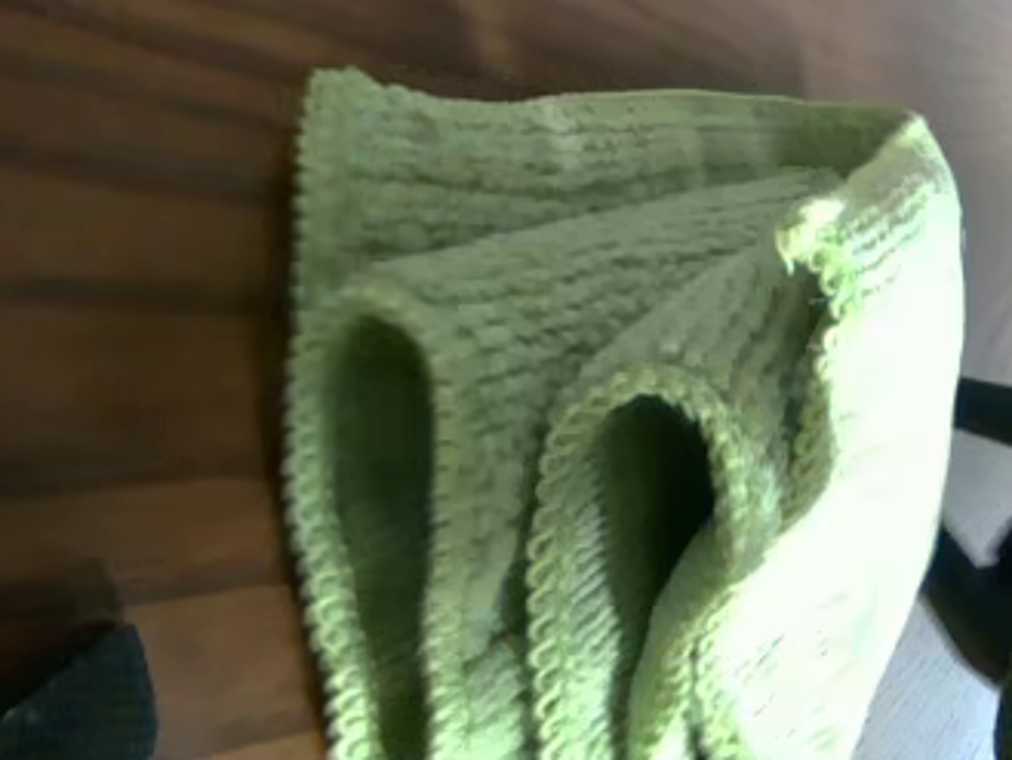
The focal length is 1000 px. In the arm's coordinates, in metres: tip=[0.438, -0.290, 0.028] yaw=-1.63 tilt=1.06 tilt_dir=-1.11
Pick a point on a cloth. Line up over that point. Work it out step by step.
Cloth: pixel (629, 327)
Spot straight below the gripper: (428, 647)
Gap right in the image ≈ 0.020 m
Gap up in the image ≈ 0.033 m
Image right, in the arm's axes = (cos(yaw), sin(yaw)) = (cos(-1.63), sin(-1.63)) = (-0.059, -0.998)
Image up, in the arm's axes = (-sin(yaw), cos(yaw)) = (0.998, -0.059)
Move = gap right * image right + gap up * image up = 0.020 * (-0.059, -0.998) + 0.033 * (0.998, -0.059) = (0.032, -0.022) m
New position = tip + move = (0.438, -0.290) + (0.032, -0.022) = (0.470, -0.312) m
Distance to move = sqrt(0.032^2 + (-0.022)^2) = 0.039 m
Lined up before the move (within 0.02 m)? 0.039 >= 0.02, so no
